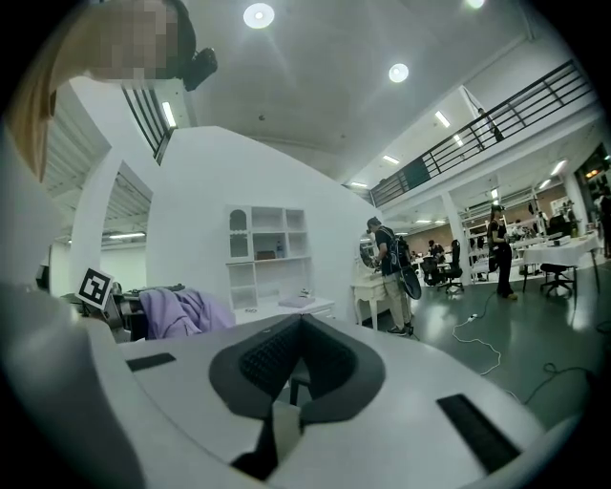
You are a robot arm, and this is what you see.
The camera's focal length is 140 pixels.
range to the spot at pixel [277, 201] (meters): 2.0
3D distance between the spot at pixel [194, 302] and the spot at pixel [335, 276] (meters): 2.0
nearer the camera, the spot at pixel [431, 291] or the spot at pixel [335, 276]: spot at pixel [335, 276]
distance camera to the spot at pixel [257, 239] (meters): 1.7
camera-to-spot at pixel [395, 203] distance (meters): 4.1
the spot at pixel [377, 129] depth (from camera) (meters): 4.1
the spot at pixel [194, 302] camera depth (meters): 0.3
